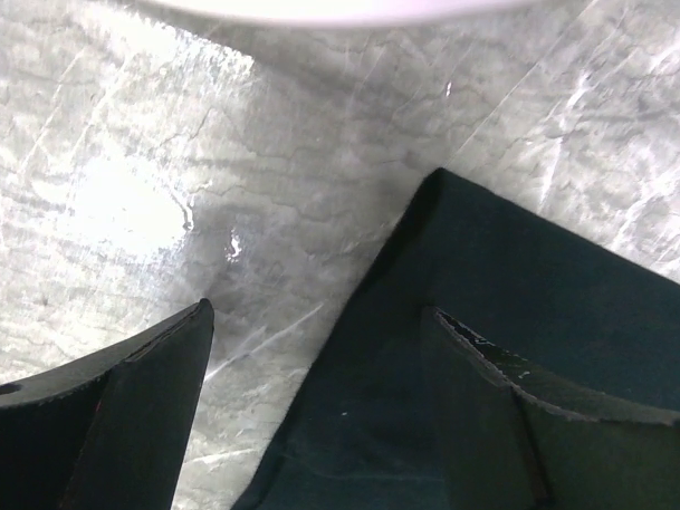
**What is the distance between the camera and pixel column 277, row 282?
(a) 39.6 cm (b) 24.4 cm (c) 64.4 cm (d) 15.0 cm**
(d) 15.0 cm

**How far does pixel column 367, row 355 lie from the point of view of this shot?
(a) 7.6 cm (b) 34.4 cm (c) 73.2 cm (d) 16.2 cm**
(d) 16.2 cm

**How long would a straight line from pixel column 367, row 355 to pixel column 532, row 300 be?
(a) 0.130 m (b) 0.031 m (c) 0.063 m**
(c) 0.063 m

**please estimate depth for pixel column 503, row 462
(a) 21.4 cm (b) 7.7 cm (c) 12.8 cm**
(b) 7.7 cm

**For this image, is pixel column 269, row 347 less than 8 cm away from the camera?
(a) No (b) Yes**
(a) No

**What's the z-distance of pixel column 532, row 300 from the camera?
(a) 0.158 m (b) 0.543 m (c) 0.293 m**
(a) 0.158 m

